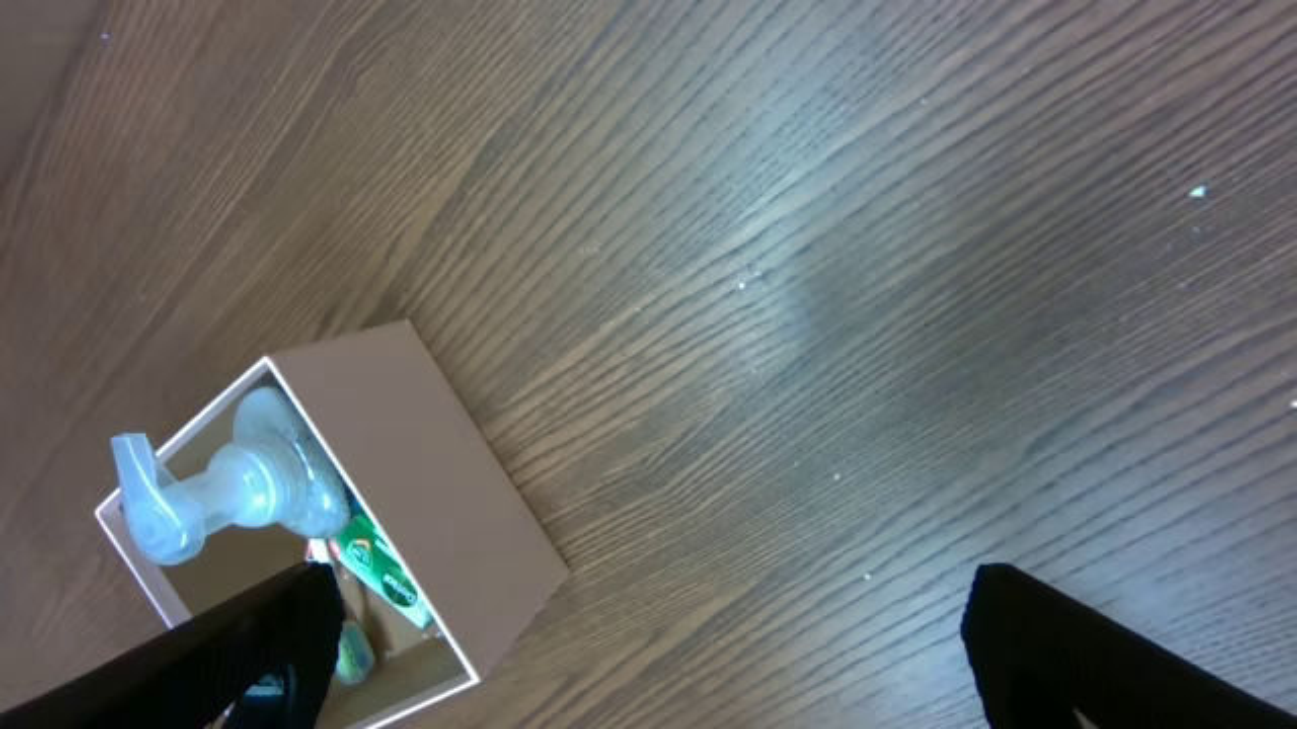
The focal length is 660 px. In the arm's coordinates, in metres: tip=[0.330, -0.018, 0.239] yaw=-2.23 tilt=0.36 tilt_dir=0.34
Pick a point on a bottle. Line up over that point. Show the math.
Bottle: pixel (268, 484)
Where the gripper would land: (799, 320)
Offset right in the image ≈ -0.226 m
Offset up in the image ≈ -0.071 m
Image right, in the arm's axes = (cos(yaw), sin(yaw)) = (cos(-2.23), sin(-2.23)) = (-0.612, -0.790)
Image up, in the arm's axes = (-sin(yaw), cos(yaw)) = (0.790, -0.612)
Move = offset right * image right + offset up * image up = -0.226 * (-0.612, -0.790) + (-0.071) * (0.790, -0.612) = (0.082, 0.222) m
Target = tip + move = (0.330, -0.018) + (0.082, 0.222) = (0.412, 0.204) m
Length of the move = sqrt(0.082^2 + 0.222^2) = 0.237 m
Lined up already (within 0.02 m)? 0.237 >= 0.02, so no
